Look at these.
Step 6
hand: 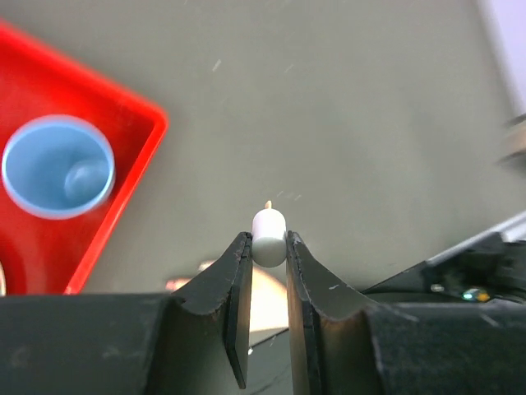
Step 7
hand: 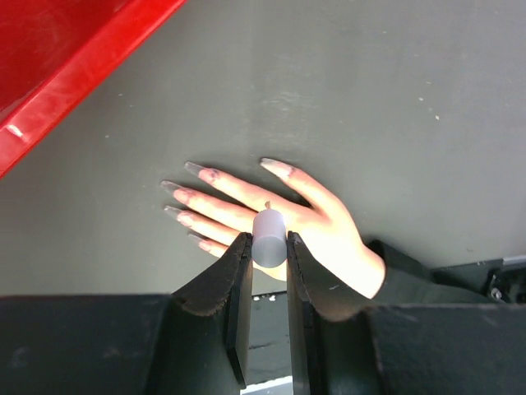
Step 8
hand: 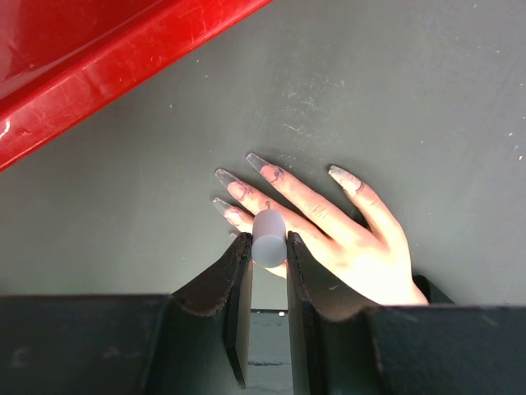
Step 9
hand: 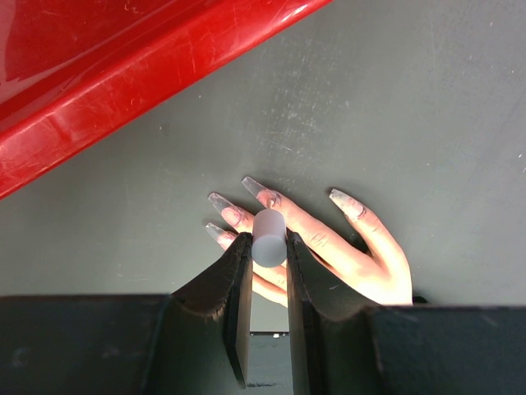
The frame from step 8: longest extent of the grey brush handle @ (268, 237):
2.7 cm
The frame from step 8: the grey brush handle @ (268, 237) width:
1.3 cm
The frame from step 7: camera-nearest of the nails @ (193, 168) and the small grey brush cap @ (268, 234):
the small grey brush cap
